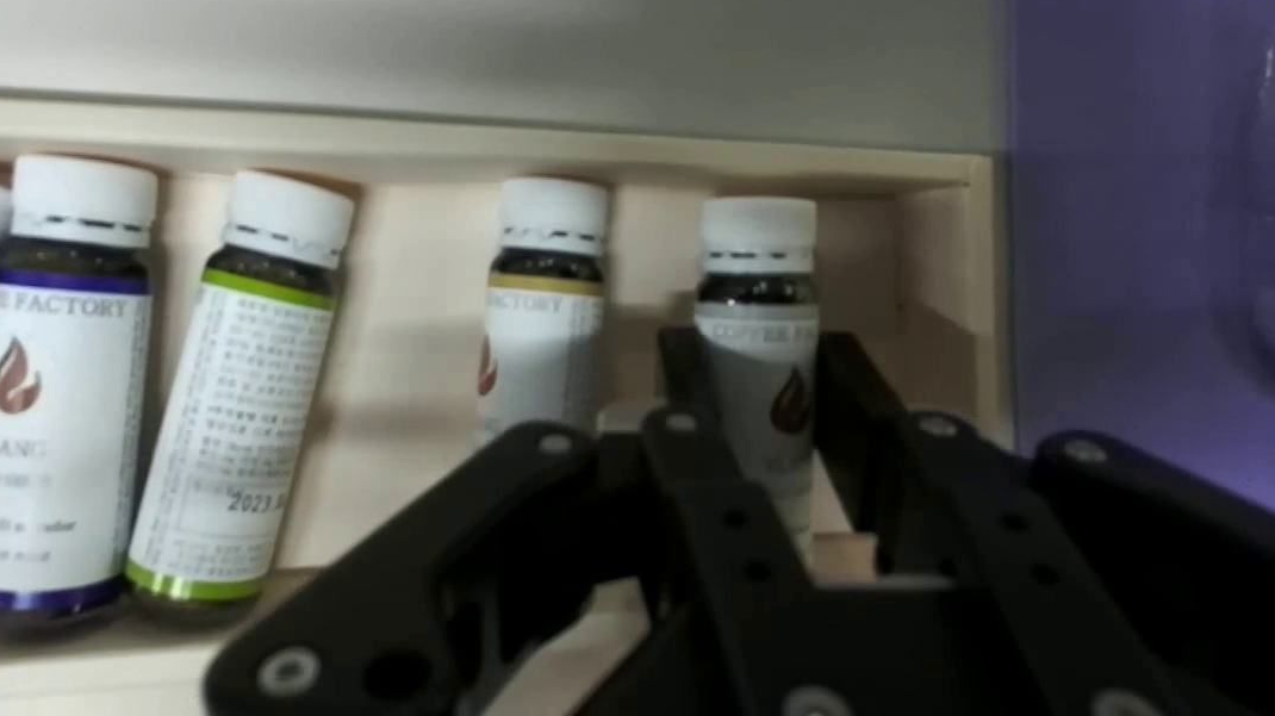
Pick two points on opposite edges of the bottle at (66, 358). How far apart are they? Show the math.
True size ≈ 8.0 cm
Opposite edges: (41, 626), (85, 159)
Size in pixels = sqrt((85 - 41)^2 + (626 - 159)^2) = 469 px
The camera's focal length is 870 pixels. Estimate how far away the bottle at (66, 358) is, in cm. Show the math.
Depth = focal length * true size / size in pixels = 870 * 8.0 / 469 = 14.8 cm
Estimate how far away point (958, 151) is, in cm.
21.3
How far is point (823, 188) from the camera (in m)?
0.195
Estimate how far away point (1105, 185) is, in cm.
22.3
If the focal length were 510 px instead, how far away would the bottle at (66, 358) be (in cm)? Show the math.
Depth = focal length * true size / size in pixels = 510 * 8.0 / 469 = 8.7 cm
